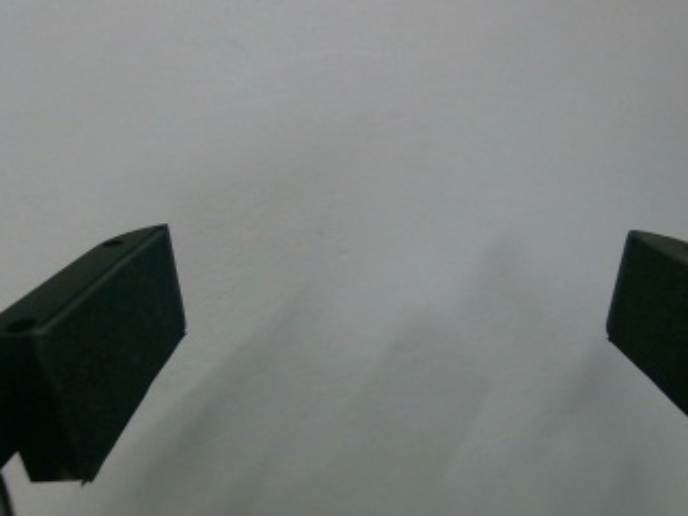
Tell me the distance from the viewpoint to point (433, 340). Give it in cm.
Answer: approx. 12.8 cm
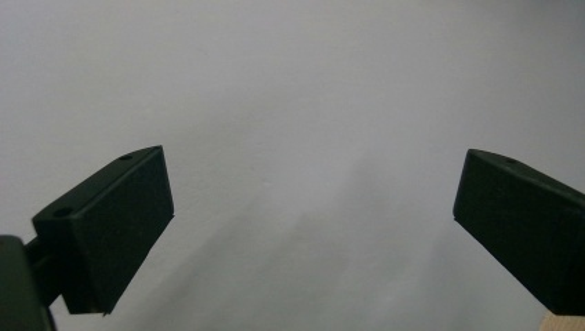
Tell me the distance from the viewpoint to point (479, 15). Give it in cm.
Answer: approx. 22.7 cm
